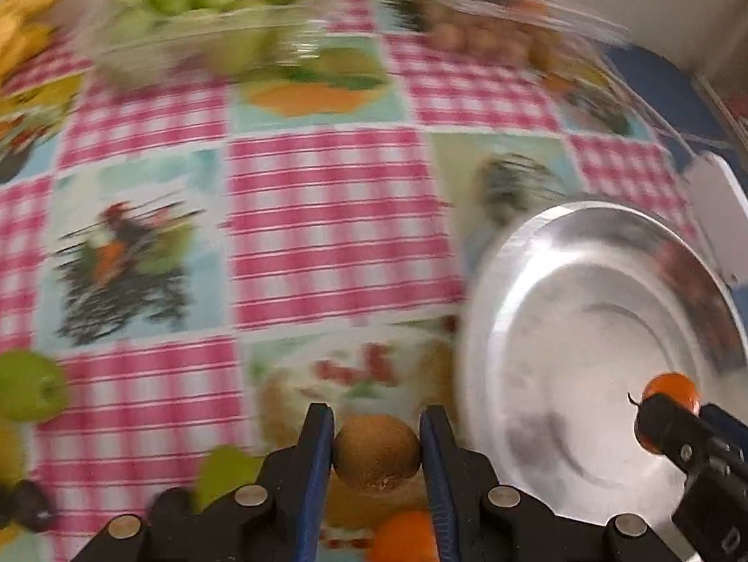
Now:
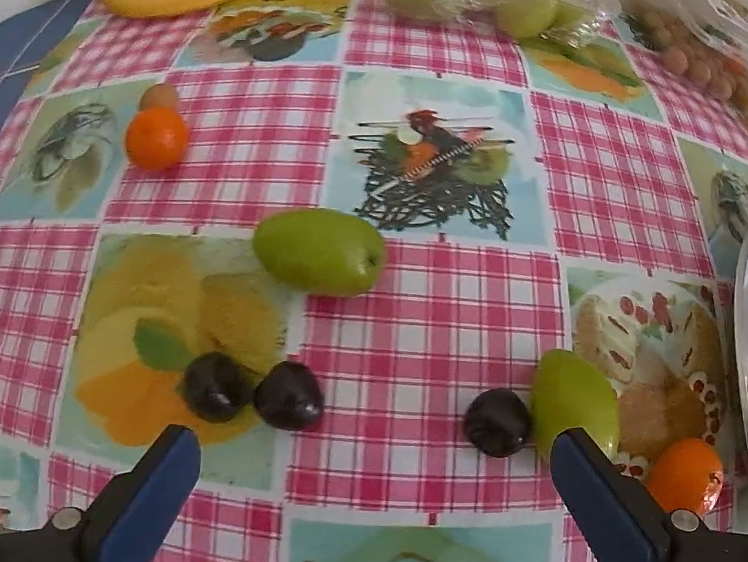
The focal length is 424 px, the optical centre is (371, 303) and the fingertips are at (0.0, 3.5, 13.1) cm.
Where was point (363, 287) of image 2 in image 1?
[58, 410]
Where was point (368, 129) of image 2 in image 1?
[70, 240]
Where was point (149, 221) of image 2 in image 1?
out of view
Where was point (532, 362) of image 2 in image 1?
[210, 453]
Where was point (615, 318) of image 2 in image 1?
[307, 388]
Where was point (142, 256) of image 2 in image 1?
out of view
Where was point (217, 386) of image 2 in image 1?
out of view
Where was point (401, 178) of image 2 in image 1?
[94, 287]
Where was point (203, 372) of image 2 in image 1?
out of view
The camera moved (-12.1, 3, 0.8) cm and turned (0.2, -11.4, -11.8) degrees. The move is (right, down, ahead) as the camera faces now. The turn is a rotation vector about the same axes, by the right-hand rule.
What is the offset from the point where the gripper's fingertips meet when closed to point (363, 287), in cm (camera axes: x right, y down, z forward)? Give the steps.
Match in image 1: (58, 410)
Lens distortion: too large to triangulate
Estimated depth: about 17.1 cm
Right of the camera = (x - centre x) * depth / focal length = (363 - 371) * 17.1 / 424 = -0.3 cm
Down from the camera = (y - centre y) * depth / focal length = (287 - 303) * 17.1 / 424 = -0.6 cm
From the fingertips = (right, down, depth) - fingertips = (-0.3, -0.6, 17.1) - (0.0, 3.5, 13.1) = (-0.3, -4.1, 4.0) cm
Between the fingers? no
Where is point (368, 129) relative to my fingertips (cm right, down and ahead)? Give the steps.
Match in image 1: (70, 240)
Lens distortion: too large to triangulate
Estimated depth: about 22.3 cm
Right of the camera: about -0.2 cm
Down from the camera: about -9.7 cm
From the fingertips = (right, down, depth) - fingertips = (-0.2, -9.7, 22.3) - (0.0, 3.5, 13.1) = (-0.2, -13.2, 9.2) cm
Between the fingers? no
